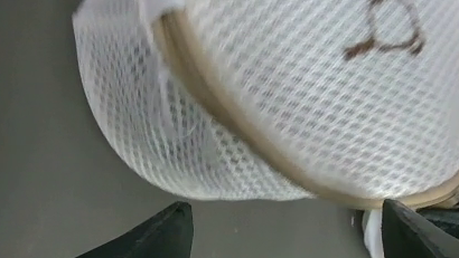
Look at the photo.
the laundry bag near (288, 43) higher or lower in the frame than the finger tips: higher
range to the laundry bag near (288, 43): 14 centimetres
